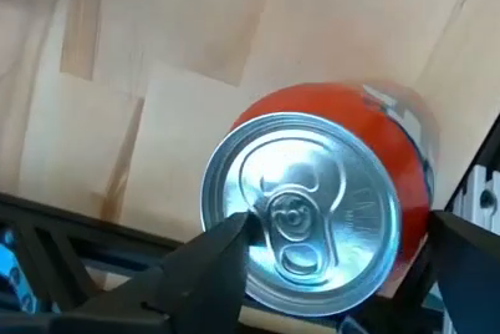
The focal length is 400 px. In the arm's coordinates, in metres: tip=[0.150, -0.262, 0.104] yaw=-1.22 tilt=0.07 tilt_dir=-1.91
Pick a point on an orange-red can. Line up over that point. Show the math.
Orange-red can: at (316, 219)
Spot straight below the gripper: (343, 231)
Offset right in the picture ≈ -0.008 m
Offset up in the picture ≈ 0.007 m
Picture right, in the arm's axes = (cos(yaw), sin(yaw)) = (cos(-1.22), sin(-1.22)) = (0.344, -0.939)
Picture up, in the arm's axes = (-sin(yaw), cos(yaw)) = (0.939, 0.344)
Move = offset right * picture right + offset up * picture up = -0.008 * (0.344, -0.939) + 0.007 * (0.939, 0.344) = (0.004, 0.010) m
Goal = tip + move = (0.150, -0.262) + (0.004, 0.010) = (0.154, -0.252) m
Length of the move = sqrt(0.004^2 + 0.010^2) = 0.011 m
Lined up before the move (within 0.02 m)? 0.011 < 0.02, so yes
